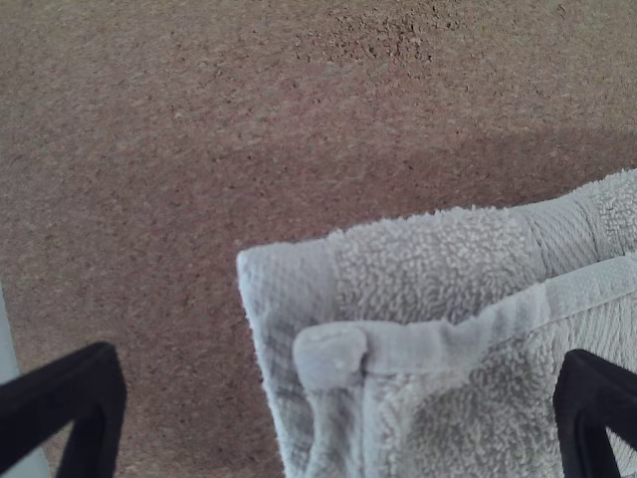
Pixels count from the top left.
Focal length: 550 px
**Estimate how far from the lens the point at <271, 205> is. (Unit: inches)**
Approximately 5.5 in.

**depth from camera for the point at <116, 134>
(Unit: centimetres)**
Approximately 13.9 cm.

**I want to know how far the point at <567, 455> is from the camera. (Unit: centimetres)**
Approximately 9.0 cm.

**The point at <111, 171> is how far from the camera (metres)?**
Approximately 0.138 m.

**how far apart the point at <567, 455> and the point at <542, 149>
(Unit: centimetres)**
Approximately 9.1 cm.

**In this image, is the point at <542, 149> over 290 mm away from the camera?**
No.

